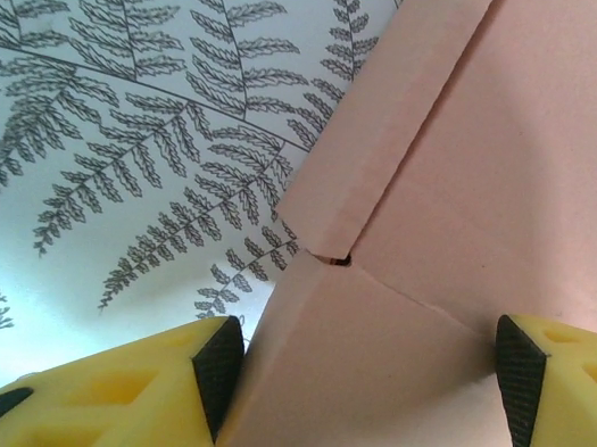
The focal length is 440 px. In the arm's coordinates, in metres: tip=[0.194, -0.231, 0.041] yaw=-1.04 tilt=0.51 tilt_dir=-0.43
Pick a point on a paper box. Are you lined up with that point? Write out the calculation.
Paper box: pixel (516, 159)
Going straight down, the gripper lands at: (368, 336)
Error right in the picture ≈ 0.031 m
Error up in the picture ≈ 0.036 m
Picture right, in the arm's axes = (cos(yaw), sin(yaw)) = (cos(-1.04), sin(-1.04)) = (0.506, -0.862)
Picture up, in the arm's axes = (-sin(yaw), cos(yaw)) = (0.862, 0.506)
Move = error right · picture right + error up · picture up = 0.031 · (0.506, -0.862) + 0.036 · (0.862, 0.506) = (0.047, -0.009) m
New position = tip + move = (0.194, -0.231) + (0.047, -0.009) = (0.241, -0.240) m
Length of the move = √(0.047² + (-0.009)²) = 0.048 m
Lined up (within 0.02 m)? 0.048 ≥ 0.02, so no
